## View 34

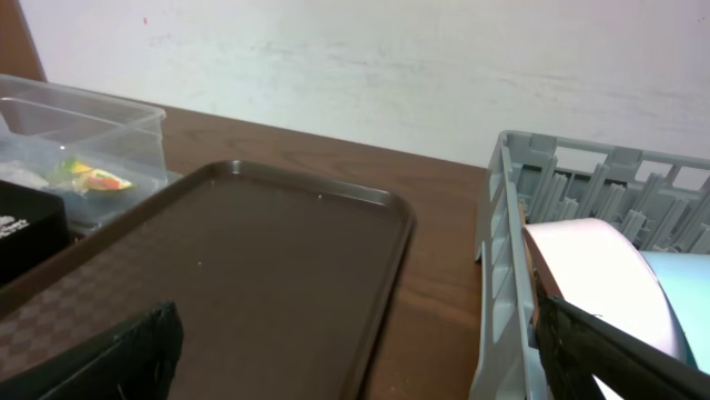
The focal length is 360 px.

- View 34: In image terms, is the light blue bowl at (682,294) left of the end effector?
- No.
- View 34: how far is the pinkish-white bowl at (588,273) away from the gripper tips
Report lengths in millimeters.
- Approx. 174 millimeters.
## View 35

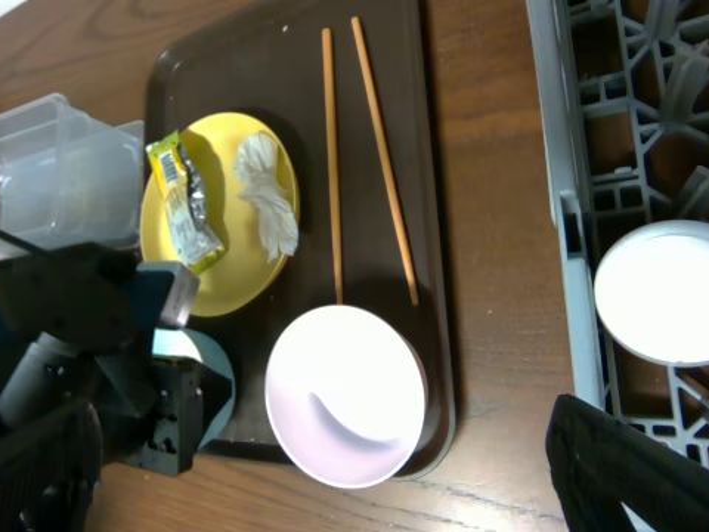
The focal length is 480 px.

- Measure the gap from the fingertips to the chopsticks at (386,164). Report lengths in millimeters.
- Approx. 292 millimeters.
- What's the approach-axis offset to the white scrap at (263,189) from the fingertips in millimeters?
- Approx. 305 millimeters.
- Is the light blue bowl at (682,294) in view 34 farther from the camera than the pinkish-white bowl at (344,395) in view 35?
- No.
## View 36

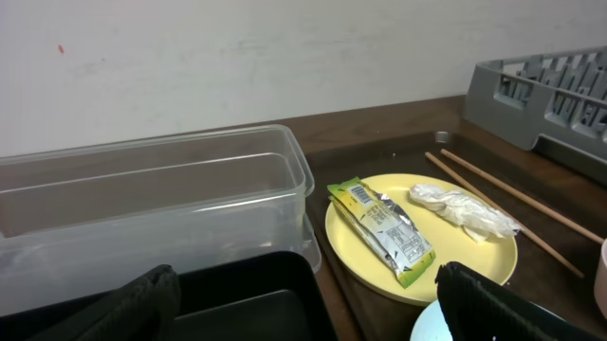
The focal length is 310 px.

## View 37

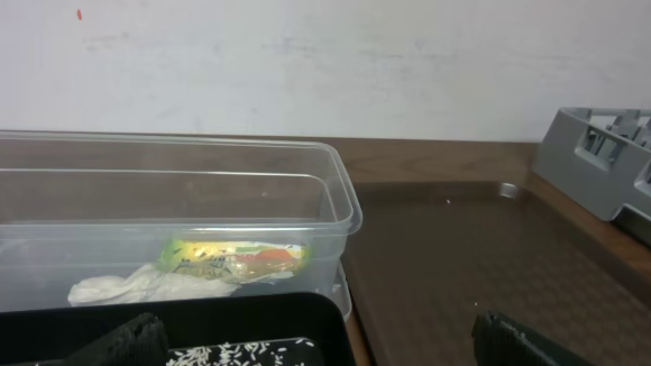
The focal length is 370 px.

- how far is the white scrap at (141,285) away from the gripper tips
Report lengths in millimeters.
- Approx. 223 millimeters.
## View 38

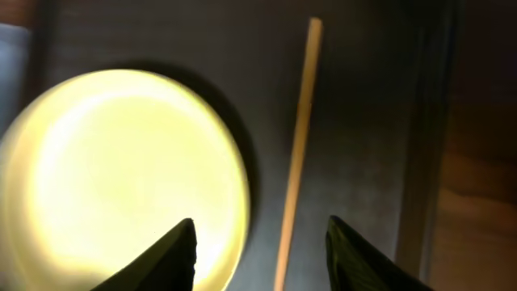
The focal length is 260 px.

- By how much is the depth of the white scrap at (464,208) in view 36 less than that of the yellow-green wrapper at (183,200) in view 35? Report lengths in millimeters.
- 111 millimeters.
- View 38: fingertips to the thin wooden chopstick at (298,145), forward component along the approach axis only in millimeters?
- Approx. 83 millimeters.
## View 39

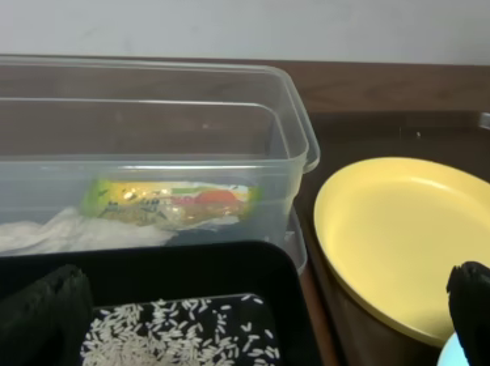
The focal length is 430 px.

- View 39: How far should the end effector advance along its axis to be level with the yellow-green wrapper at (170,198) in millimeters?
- Approx. 174 millimeters.
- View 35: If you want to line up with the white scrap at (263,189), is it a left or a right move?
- Left.
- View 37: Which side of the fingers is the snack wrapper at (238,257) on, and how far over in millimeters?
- Left: 66 millimeters.
